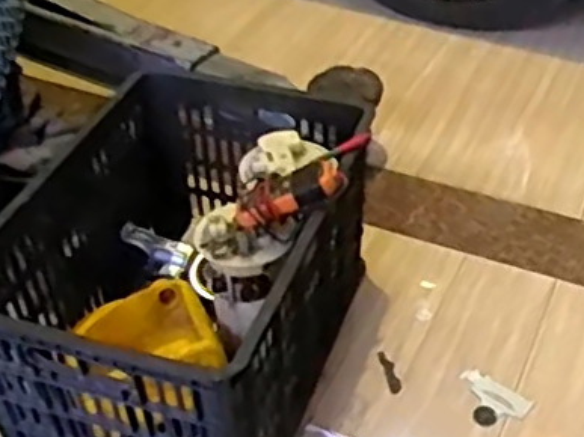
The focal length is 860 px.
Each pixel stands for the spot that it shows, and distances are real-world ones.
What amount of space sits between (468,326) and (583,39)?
897mm

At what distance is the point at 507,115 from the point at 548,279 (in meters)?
0.468

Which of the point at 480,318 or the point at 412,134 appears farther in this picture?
the point at 412,134

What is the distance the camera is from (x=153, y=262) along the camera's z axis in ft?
3.974

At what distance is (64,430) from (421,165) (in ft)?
2.631

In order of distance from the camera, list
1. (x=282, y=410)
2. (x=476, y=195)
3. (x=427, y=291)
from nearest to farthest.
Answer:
(x=282, y=410) → (x=427, y=291) → (x=476, y=195)

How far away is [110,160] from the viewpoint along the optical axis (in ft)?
3.827

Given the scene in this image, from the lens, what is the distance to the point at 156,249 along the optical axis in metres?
1.199

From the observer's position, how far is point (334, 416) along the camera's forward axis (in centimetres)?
107.5

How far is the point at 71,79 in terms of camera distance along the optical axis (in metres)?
1.591

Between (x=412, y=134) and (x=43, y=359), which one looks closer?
(x=43, y=359)

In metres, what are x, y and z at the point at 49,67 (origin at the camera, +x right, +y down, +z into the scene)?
(-0.421, -0.263, 1.517)

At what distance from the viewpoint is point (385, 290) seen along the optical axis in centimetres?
124.1

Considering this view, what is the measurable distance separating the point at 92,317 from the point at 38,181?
19.4cm

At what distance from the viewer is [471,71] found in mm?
1742

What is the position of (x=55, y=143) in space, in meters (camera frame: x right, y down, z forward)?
(-0.312, -0.098, 1.146)

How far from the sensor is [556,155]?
150.0cm

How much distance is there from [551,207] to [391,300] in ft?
1.192

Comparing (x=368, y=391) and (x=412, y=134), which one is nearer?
(x=368, y=391)

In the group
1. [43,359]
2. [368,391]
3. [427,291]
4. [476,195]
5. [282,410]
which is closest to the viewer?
[43,359]

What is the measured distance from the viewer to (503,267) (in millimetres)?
1272

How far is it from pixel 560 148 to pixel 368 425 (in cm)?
70.8

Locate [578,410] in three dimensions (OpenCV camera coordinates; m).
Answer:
(0.362, 0.243, 1.069)
